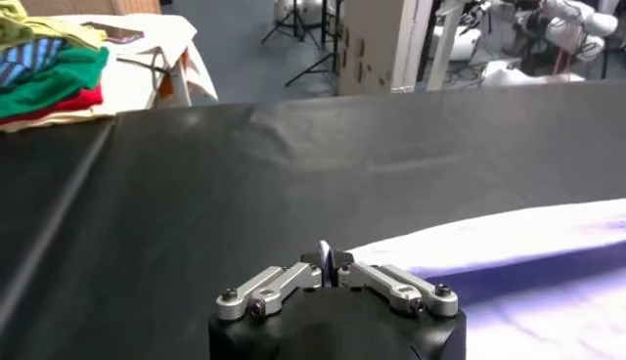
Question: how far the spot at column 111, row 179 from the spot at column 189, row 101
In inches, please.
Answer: 28.7 in

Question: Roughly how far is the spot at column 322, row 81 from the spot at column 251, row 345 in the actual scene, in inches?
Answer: 96.2 in

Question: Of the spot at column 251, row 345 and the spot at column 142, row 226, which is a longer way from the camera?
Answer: the spot at column 142, row 226

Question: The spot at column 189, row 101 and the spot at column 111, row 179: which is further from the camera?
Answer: the spot at column 189, row 101

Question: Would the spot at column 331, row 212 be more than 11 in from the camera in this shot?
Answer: yes

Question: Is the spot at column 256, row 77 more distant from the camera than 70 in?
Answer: yes

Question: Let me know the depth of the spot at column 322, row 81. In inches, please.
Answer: 95.9 in

